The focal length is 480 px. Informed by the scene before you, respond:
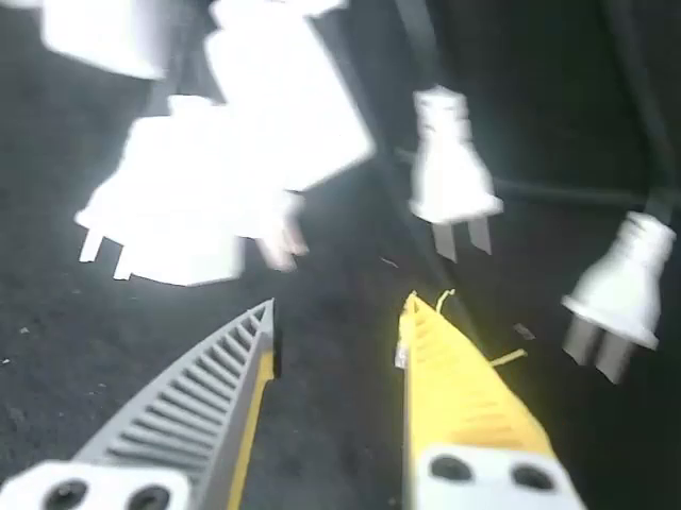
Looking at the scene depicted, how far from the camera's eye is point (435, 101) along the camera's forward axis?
0.163 m

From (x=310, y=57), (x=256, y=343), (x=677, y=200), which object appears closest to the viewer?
(x=256, y=343)

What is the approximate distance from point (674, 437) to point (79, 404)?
225 millimetres

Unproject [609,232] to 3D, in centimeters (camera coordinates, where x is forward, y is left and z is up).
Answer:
(17.0, -9.8, 0.6)

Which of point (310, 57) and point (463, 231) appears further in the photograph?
point (463, 231)

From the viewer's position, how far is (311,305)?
6.97 inches

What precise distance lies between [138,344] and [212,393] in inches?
3.93

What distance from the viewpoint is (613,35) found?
0.160 m

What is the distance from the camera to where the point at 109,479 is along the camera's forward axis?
70 millimetres

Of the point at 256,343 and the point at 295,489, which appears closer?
the point at 256,343

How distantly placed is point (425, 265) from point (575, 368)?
0.220 ft

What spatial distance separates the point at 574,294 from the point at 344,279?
82mm

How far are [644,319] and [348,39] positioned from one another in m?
0.143

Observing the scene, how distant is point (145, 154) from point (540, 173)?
13.1 centimetres

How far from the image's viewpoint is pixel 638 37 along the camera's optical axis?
16.0cm

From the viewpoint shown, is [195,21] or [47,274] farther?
[47,274]

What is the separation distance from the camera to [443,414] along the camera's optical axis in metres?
0.090

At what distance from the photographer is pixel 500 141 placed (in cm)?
16.7

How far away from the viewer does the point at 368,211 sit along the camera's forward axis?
0.563 ft

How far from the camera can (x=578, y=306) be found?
17.4cm

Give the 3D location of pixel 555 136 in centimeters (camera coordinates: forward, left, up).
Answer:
(16.6, -7.8, 3.8)

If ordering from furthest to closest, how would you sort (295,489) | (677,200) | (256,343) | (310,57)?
(295,489) → (677,200) → (310,57) → (256,343)

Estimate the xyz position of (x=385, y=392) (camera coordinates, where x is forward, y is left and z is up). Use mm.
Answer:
(181, -22, -54)
